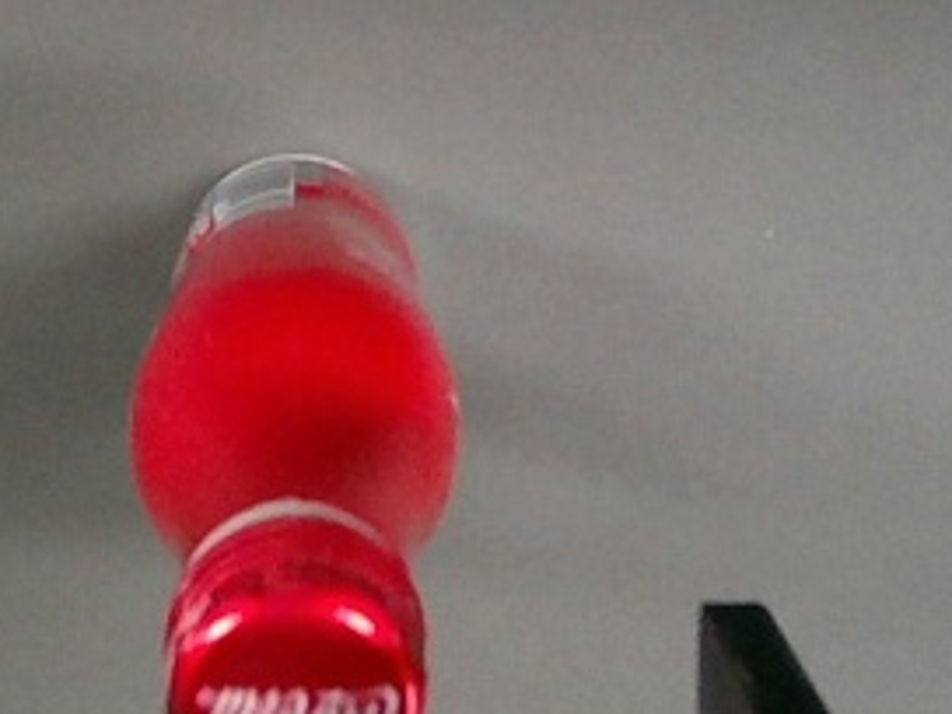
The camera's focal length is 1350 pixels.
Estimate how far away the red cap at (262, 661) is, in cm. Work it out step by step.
True span ~ 2.5 cm
Opposite edges: (169, 661), (421, 661)
Span in the image = 421 - 169 = 252 px
Distance from the camera = focal length * true span / span in the image = 1350 * 2.5 / 252 = 13.4 cm
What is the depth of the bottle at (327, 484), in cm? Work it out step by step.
True span ~ 4.3 cm
Opposite edges: (138, 484), (449, 484)
Span in the image = 449 - 138 = 311 px
Distance from the camera = focal length * true span / span in the image = 1350 * 4.3 / 311 = 18.7 cm
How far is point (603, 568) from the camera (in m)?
0.33
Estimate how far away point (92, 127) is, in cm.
30.5
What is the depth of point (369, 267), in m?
0.21
